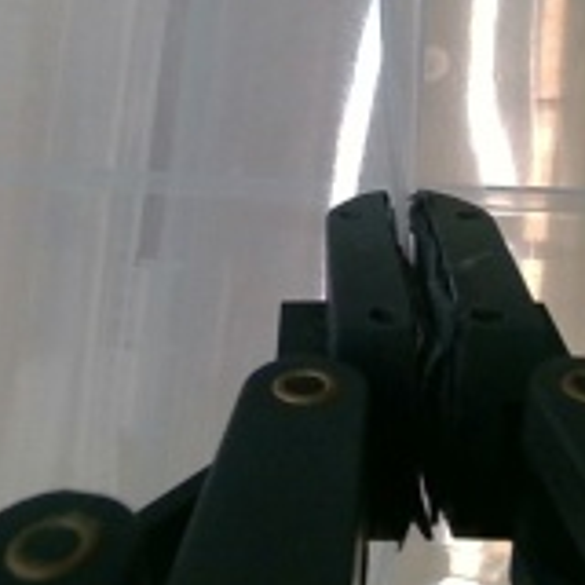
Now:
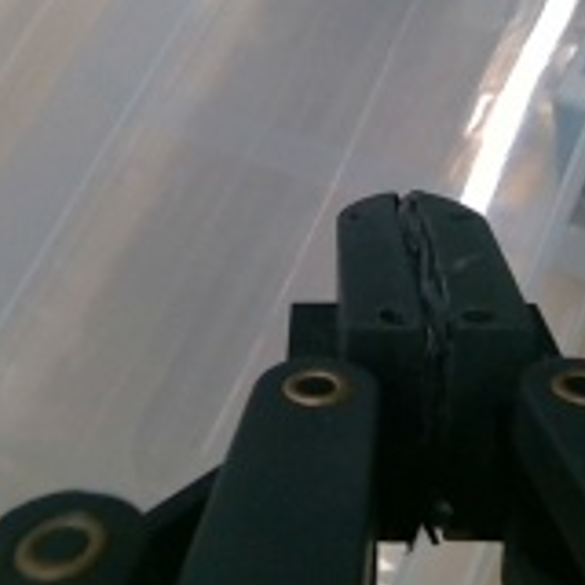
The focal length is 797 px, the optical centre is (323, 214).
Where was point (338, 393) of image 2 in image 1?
on the gripper
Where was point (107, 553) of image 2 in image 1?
on the gripper
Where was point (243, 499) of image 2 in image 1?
on the gripper
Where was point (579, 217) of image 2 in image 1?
out of view
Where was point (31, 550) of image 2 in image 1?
on the gripper
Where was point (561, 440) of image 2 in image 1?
on the gripper
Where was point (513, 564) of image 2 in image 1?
on the gripper
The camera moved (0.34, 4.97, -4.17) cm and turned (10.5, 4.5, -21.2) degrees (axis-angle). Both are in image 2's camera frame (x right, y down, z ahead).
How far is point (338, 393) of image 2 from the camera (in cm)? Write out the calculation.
In image 1: it moves with the camera, so can't triangulate
Depth by eye ≈ 7.3 cm
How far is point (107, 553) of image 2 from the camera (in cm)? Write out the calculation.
In image 1: it moves with the camera, so can't triangulate
Depth by eye ≈ 5.6 cm
